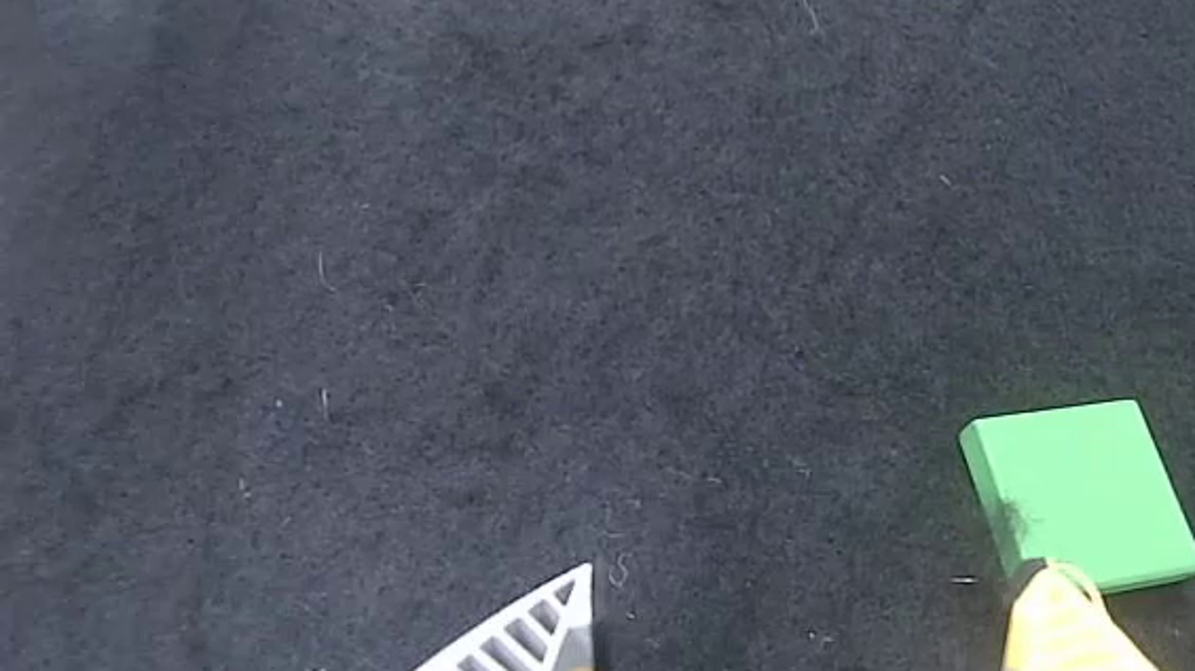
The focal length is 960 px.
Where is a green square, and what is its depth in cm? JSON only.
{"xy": [1073, 485], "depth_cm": 17.5}
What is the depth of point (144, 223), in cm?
18.8
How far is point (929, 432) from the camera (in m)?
0.186
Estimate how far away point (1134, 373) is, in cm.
19.6
